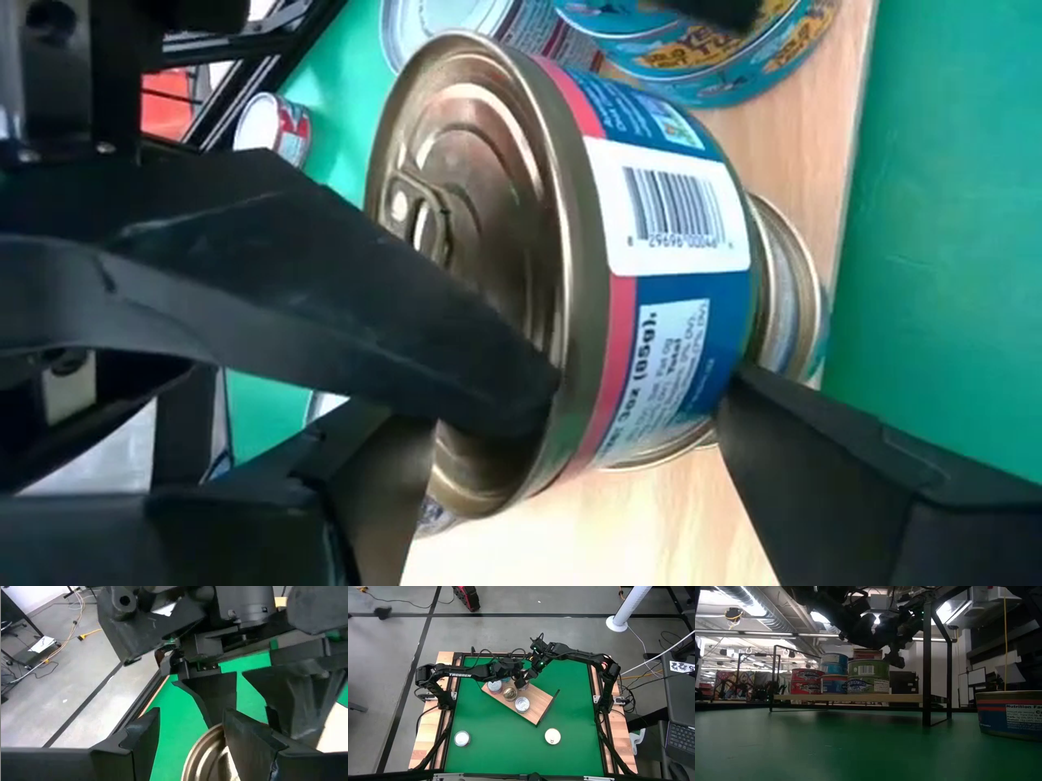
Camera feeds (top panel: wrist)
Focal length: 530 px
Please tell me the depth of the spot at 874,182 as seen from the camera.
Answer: Approx. 212 mm
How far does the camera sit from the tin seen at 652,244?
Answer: Approx. 81 mm
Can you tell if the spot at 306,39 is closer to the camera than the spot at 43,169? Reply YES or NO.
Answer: NO
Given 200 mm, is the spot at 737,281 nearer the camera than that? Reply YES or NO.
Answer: YES
